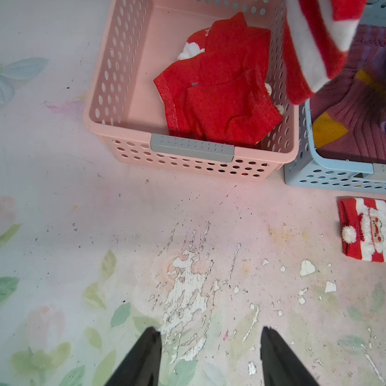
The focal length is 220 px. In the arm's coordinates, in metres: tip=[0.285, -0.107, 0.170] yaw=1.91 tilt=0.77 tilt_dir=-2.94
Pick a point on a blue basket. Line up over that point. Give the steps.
Blue basket: pixel (377, 175)
Going straight down, the gripper lands at: (192, 296)
Offset right in the image ≈ 0.184 m
Offset up in the image ≈ 0.113 m
Image right, in the arm's axes = (cos(yaw), sin(yaw)) = (cos(1.91), sin(1.91)) = (-0.333, 0.943)
Image up, in the arm's axes = (-sin(yaw), cos(yaw)) = (-0.943, -0.333)
Move = offset right × image right + offset up × image up = 0.184 × (-0.333, 0.943) + 0.113 × (-0.943, -0.333) = (-0.168, 0.136) m
Goal = tip + move = (0.285, -0.107) + (-0.168, 0.136) = (0.117, 0.029) m
Distance to move = √((-0.168)² + 0.136²) = 0.216 m
Lined up before moving (within 0.02 m)? 0.216 ≥ 0.02, so no
